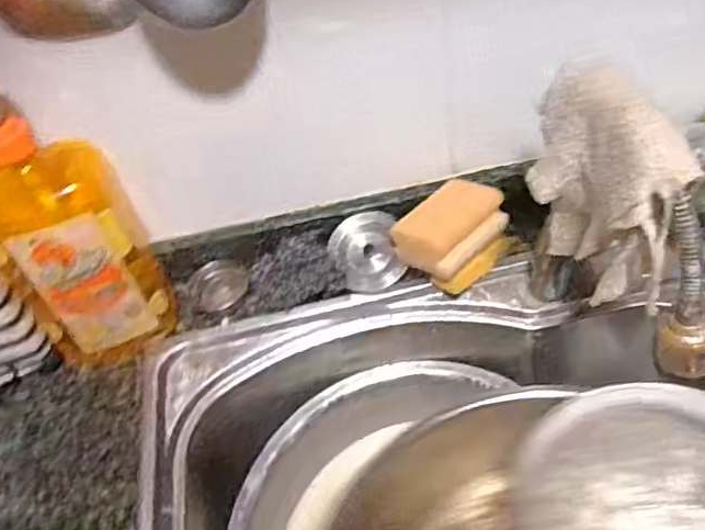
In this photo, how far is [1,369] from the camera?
24.08 inches

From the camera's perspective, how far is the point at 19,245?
54.3cm

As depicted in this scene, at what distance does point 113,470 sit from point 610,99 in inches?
19.20

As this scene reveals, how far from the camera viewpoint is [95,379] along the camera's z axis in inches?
25.59

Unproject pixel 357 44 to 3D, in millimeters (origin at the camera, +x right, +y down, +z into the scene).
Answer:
(7, -209, 610)

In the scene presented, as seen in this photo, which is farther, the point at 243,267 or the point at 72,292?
the point at 243,267

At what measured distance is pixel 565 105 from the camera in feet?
1.401

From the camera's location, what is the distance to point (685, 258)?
1.320 feet

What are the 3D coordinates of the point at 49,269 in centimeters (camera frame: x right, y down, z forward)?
(-24.1, 0.1, 56.6)

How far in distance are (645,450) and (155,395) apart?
413mm

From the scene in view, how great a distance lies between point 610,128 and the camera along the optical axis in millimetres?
395

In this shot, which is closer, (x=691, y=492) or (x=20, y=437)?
(x=691, y=492)

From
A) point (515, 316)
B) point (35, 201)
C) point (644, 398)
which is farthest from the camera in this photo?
point (515, 316)

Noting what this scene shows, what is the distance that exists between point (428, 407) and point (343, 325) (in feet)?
0.405

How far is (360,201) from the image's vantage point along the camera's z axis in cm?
67.6

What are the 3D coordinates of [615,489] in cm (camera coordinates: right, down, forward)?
(17.4, 14.6, 42.4)

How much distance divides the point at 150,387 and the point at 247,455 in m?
0.108

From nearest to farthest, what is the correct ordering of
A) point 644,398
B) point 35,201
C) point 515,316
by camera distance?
point 644,398 → point 35,201 → point 515,316

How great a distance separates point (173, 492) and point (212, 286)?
204 mm

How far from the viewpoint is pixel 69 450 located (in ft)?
1.977

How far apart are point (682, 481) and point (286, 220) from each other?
0.433 m

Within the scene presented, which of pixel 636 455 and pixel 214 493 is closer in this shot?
pixel 636 455

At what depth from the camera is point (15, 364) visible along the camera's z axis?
2.021 ft
